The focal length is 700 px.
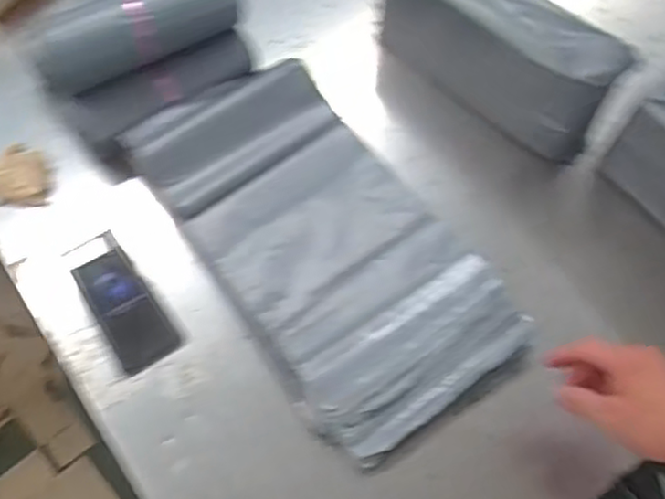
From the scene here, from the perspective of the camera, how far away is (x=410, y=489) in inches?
26.58

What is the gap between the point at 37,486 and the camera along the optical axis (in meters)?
1.444

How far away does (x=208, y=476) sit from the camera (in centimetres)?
67.5

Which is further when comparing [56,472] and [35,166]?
[56,472]

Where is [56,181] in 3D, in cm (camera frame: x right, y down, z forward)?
(-34.6, -8.5, 85.5)

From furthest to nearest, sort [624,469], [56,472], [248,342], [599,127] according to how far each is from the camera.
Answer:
[56,472]
[599,127]
[248,342]
[624,469]

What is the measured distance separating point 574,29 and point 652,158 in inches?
6.45

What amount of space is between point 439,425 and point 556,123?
36.0 cm

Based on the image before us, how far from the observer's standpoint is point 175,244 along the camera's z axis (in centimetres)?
83.4

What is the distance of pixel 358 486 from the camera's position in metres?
0.677

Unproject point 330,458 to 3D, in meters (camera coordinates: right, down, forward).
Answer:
(-0.002, 0.206, 0.688)

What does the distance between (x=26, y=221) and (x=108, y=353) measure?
0.678 feet

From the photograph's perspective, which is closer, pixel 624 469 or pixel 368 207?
pixel 624 469

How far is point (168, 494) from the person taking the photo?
0.671m

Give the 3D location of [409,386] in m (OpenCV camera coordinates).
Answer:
(0.076, 0.135, 0.693)

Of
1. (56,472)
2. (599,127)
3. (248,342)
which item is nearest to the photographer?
(248,342)

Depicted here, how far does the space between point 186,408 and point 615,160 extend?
558 mm

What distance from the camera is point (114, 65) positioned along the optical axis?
797 millimetres

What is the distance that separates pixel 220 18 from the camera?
812 millimetres

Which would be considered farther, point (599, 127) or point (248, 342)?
point (599, 127)

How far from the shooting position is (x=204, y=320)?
2.508 ft

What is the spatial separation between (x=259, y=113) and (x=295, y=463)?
400 millimetres

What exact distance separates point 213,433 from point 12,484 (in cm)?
97.7
